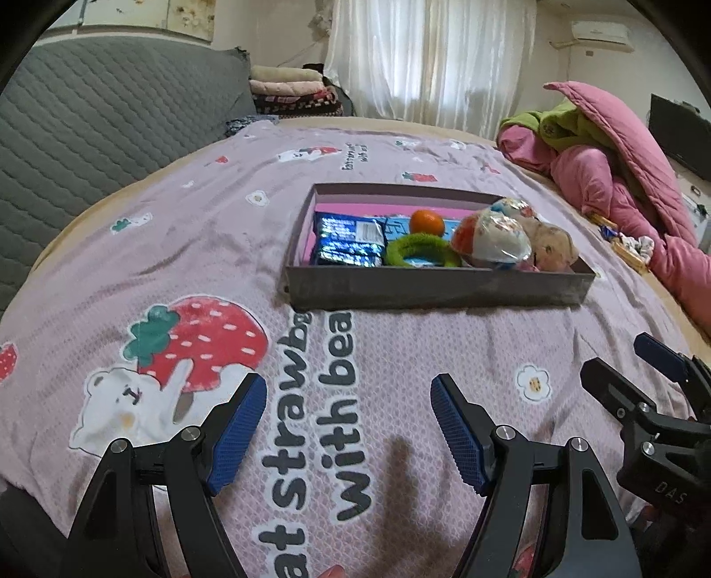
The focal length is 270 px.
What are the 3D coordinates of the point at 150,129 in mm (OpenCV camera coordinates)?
(-632, -553, 552)

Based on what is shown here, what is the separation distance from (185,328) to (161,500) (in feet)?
0.408

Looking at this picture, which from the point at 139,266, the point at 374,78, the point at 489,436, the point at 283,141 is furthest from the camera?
the point at 374,78

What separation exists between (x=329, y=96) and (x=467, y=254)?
6.416 feet

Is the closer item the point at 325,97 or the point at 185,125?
the point at 185,125

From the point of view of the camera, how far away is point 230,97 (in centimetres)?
104.8

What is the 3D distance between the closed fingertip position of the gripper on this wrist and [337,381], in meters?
0.035

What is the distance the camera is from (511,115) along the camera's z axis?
82.76 inches

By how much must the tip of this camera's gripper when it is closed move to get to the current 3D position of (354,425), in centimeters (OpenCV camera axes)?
(0.2, 3.1, 1.0)

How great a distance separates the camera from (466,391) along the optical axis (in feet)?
0.522

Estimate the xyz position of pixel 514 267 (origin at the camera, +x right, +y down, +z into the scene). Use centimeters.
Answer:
(13.1, -3.0, 19.1)

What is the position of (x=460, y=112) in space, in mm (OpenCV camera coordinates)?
(1135, -2005, 2181)

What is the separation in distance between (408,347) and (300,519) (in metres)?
0.128

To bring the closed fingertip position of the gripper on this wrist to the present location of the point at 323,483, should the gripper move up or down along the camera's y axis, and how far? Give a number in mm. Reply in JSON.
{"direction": "down", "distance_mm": 53}

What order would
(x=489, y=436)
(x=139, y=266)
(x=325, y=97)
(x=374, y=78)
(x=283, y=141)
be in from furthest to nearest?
(x=374, y=78) > (x=325, y=97) > (x=283, y=141) > (x=139, y=266) > (x=489, y=436)

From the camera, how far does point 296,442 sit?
130 millimetres

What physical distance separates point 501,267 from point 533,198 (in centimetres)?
45.2

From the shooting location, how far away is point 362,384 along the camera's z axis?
16.3 cm

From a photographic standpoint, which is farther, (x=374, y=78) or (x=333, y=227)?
(x=374, y=78)

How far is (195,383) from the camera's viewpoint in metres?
0.148

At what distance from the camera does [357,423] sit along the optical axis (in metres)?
0.143

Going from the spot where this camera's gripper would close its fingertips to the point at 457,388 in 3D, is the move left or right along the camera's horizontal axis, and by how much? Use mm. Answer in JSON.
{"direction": "right", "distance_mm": 42}

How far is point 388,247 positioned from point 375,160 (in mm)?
418

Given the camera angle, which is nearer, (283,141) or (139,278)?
(139,278)

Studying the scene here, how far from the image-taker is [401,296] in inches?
8.00

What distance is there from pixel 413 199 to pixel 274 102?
1.750 meters

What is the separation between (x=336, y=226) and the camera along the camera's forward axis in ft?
0.698
